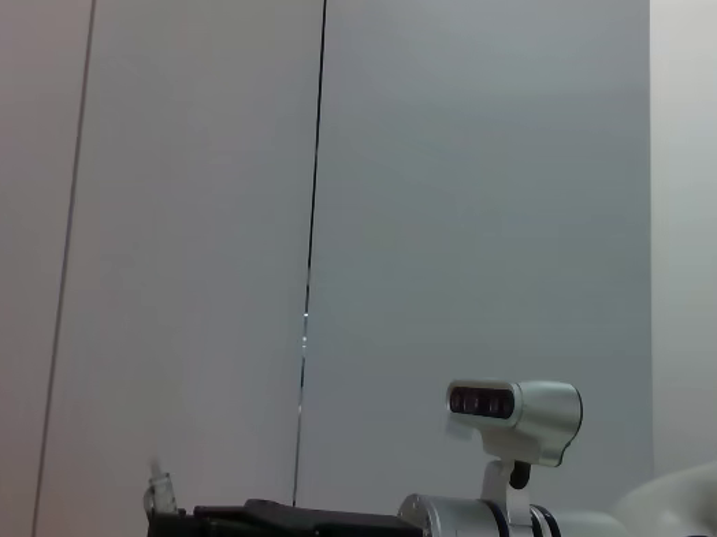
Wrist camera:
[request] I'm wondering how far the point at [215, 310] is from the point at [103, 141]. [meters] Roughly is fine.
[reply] It comes to 0.21 meters.
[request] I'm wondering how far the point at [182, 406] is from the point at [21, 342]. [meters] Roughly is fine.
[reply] It comes to 0.20 meters.
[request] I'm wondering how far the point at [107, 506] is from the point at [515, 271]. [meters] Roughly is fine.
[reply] It comes to 0.50 meters.
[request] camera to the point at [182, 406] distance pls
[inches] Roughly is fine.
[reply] Roughly 31 inches.
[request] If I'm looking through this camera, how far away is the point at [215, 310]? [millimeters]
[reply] Somewhere near 839 millimeters.
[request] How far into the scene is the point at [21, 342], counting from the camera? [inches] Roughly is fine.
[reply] 24 inches from the camera.
